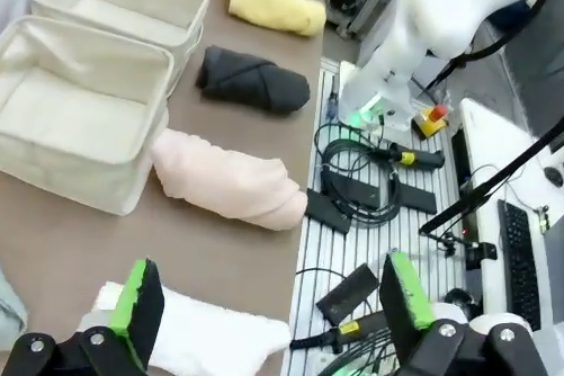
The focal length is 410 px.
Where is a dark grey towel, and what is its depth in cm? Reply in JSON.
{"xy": [238, 78], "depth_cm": 71.1}
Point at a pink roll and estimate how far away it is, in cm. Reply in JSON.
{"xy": [235, 185], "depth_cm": 56.6}
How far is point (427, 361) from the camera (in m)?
0.081
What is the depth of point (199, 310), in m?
0.476
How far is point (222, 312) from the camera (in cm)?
48.5
